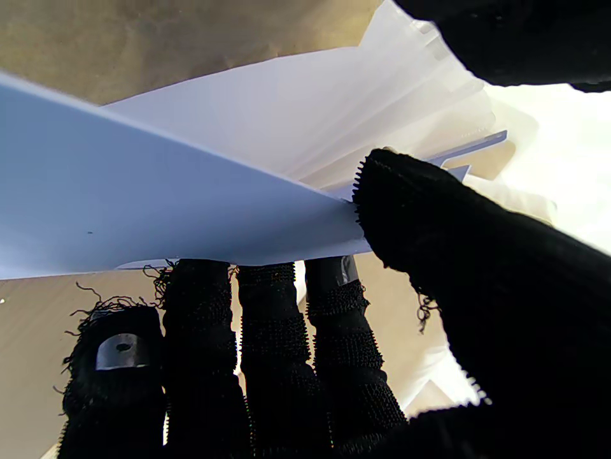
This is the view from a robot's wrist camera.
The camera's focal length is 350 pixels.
[request] So is pixel (525, 118) further from the camera than 10 inches, would you say? (Y/N)
[reply] Y
[request] What is the Euclidean distance between pixel (525, 118) and pixel (569, 203)? A rough figure will do.
[reply] Approximately 5 inches
[request] Less than 10 inches from the camera: is that where pixel (590, 166) is? (Y/N)
[reply] N
[request] Is pixel (513, 193) at less than 30 inches from the camera? (Y/N)
[reply] Y
[request] Quick one: depth of pixel (569, 203)? A rough figure will do.
[reply] Approximately 18 inches
